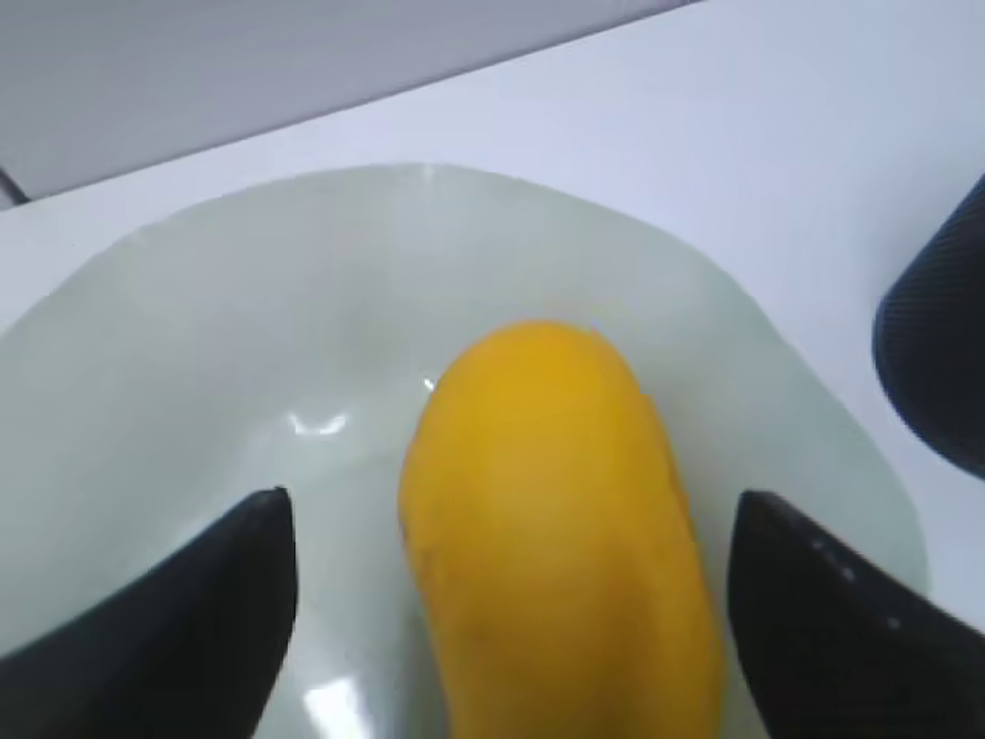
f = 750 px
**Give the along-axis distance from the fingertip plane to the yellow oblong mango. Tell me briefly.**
Estimated 2.4 cm.

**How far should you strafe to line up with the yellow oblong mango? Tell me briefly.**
0.9 cm right to line up with the yellow oblong mango.

